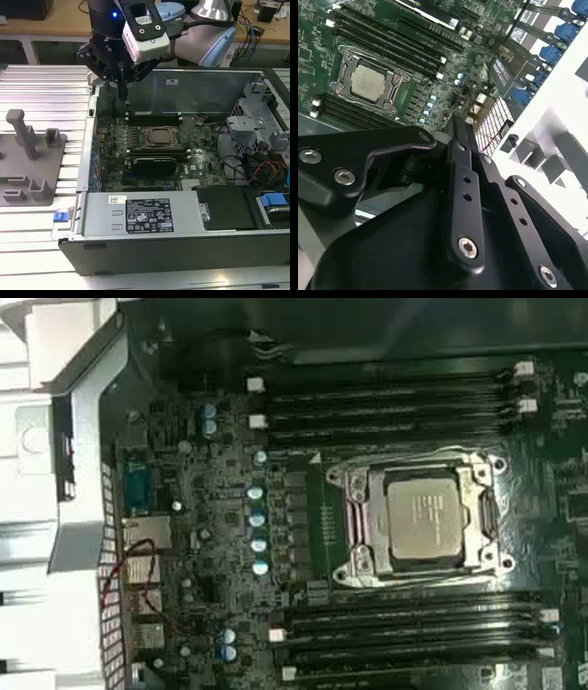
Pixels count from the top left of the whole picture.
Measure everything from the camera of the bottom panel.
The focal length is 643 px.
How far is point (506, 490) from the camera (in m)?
0.360
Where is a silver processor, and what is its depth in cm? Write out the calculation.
Location: (417, 516)
Opposite edges: (425, 479), (425, 559)
Size in pixels = 559 - 479 = 80 px
True size ~ 4.4 cm
Distance = focal length * true size / size in pixels = 643 * 4.4 / 80 = 35.4 cm
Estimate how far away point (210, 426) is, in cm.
35.3
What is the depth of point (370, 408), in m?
0.359
